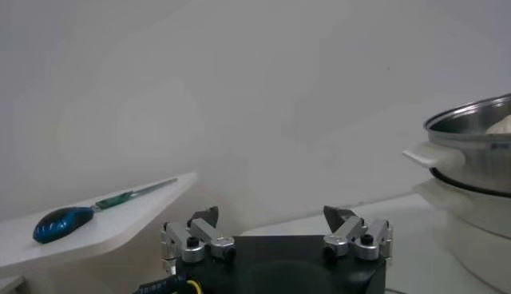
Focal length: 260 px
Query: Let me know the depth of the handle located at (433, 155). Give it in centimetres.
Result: 33.7 cm
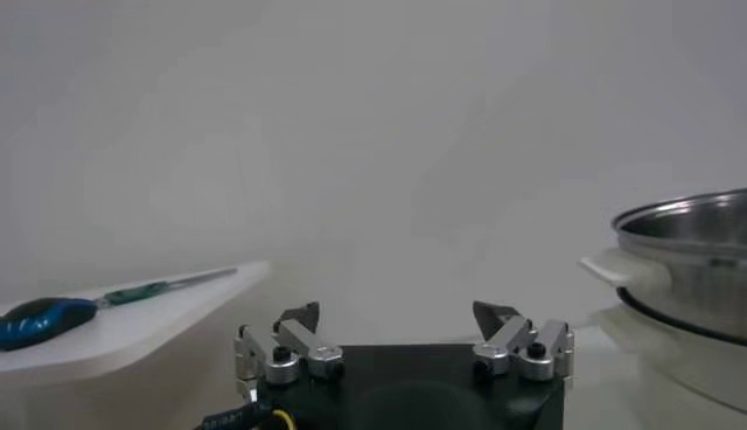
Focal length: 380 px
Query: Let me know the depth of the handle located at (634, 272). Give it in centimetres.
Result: 31.5 cm
